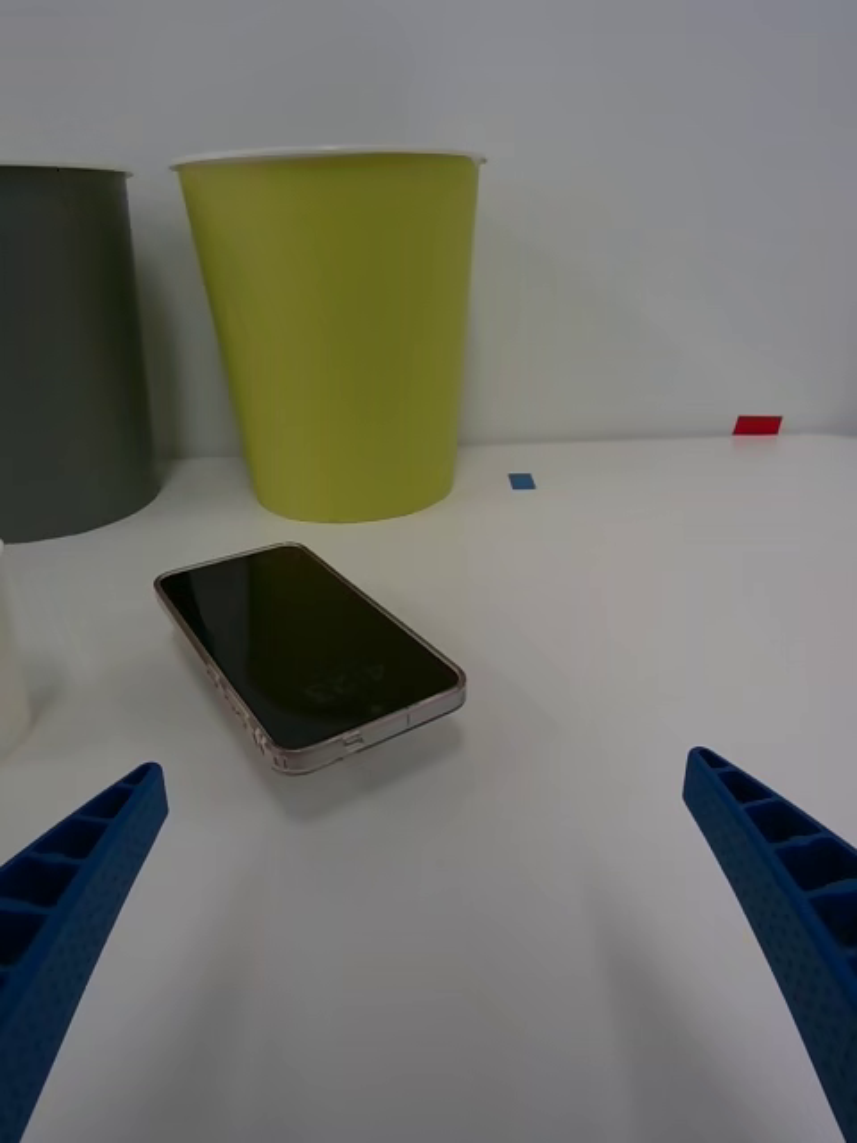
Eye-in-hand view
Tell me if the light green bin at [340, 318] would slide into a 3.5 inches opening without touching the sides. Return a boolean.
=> False
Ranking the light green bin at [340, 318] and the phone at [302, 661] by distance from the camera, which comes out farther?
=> The light green bin
